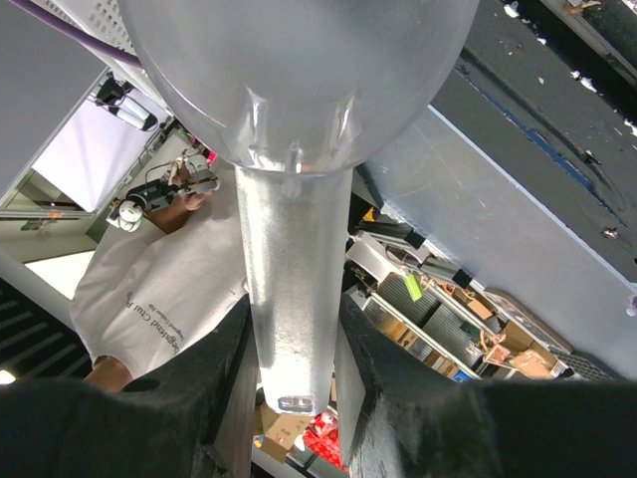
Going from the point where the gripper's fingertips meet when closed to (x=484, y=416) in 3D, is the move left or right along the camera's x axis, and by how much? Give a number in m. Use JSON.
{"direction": "right", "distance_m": 0.020}

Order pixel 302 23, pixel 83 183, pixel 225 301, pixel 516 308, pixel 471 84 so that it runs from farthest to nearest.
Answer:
pixel 83 183 → pixel 225 301 → pixel 516 308 → pixel 471 84 → pixel 302 23

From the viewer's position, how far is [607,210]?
285mm

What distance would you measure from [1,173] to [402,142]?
217.0 cm

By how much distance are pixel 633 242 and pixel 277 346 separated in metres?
0.29

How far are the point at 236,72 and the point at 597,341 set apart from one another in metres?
0.64

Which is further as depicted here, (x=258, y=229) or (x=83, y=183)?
(x=83, y=183)

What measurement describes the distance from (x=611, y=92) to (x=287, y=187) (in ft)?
0.66

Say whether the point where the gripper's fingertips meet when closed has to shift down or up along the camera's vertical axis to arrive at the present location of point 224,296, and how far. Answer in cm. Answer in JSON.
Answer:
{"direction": "down", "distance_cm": 10.9}

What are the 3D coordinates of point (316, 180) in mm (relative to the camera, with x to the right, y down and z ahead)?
(-1, -11, 83)

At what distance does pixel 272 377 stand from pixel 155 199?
84.6 centimetres

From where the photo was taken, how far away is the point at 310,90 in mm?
70

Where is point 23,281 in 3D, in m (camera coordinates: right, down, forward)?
(-2.450, 0.351, 3.430)

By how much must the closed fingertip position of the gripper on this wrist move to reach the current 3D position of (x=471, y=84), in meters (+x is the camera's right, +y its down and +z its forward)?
(0.101, -0.115, 0.119)

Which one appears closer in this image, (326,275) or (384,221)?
(326,275)

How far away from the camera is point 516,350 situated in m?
3.08

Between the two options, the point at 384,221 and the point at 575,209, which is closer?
the point at 575,209

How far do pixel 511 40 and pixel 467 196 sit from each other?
0.761 ft

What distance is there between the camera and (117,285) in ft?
3.22

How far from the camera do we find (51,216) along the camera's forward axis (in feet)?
12.87

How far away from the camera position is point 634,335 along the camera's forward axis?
45.3cm

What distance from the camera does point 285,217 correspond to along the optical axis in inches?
3.51

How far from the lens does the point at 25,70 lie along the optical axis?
1.82 metres

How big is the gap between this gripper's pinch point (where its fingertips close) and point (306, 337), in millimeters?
33

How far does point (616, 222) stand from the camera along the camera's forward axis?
0.29 meters

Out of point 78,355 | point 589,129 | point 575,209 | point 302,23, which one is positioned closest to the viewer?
point 302,23

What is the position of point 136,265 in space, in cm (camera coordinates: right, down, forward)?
(-42.9, 6.2, 99.4)
